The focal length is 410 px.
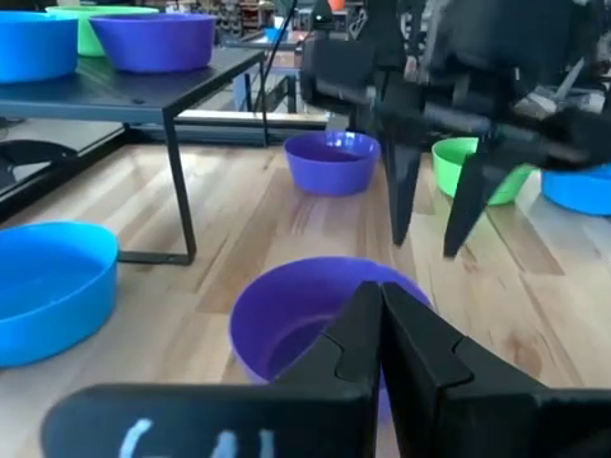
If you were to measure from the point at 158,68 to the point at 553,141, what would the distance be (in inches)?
13.96

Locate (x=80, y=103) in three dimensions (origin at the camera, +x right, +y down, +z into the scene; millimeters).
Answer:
(-162, -91, 317)

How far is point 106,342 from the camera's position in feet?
0.949

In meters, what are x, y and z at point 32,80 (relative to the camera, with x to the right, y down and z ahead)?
(-0.229, -0.125, 0.372)

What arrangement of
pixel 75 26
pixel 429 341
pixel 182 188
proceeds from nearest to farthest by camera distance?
1. pixel 429 341
2. pixel 182 188
3. pixel 75 26

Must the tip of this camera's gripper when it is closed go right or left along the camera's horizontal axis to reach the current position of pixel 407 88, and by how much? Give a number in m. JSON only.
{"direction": "right", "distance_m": 0.034}

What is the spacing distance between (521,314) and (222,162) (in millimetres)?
425

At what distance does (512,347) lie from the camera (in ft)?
0.880

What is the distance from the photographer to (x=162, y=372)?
266mm

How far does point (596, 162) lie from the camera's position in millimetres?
208

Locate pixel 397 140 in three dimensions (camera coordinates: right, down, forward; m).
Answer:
(0.051, -0.049, 0.225)

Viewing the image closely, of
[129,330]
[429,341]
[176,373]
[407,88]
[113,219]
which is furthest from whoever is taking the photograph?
[113,219]

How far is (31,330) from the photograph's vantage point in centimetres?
25.9

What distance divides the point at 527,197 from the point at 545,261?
0.457 feet

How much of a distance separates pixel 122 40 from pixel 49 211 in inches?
7.80

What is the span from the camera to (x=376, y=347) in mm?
69

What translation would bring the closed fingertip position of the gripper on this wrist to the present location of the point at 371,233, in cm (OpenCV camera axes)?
(4.4, -1.6, 29.9)

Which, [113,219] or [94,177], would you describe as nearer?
[113,219]

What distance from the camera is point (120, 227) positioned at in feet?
1.409

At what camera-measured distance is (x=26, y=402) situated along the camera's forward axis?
25.0 cm

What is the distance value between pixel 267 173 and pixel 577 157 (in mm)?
385

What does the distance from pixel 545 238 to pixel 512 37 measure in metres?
0.289

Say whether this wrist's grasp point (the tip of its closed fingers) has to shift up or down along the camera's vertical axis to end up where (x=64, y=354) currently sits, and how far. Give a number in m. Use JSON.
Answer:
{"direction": "down", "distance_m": 0.061}

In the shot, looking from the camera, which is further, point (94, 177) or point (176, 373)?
point (94, 177)

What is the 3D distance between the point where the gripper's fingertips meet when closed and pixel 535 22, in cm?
13.8

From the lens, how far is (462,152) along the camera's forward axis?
0.520 metres

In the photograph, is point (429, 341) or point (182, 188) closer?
point (429, 341)
